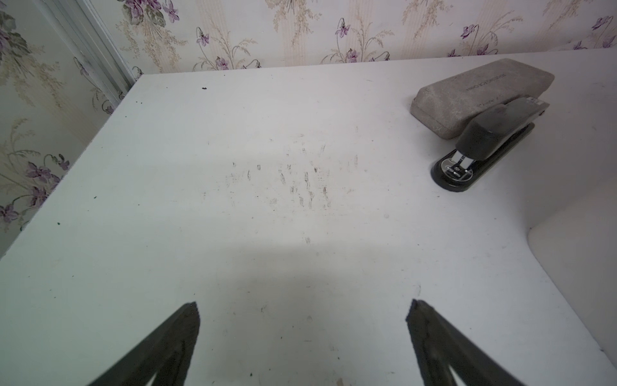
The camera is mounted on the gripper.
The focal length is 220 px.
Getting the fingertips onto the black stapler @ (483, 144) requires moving 5.7 inches to the right, 1.6 inches up and 4.3 inches forward.
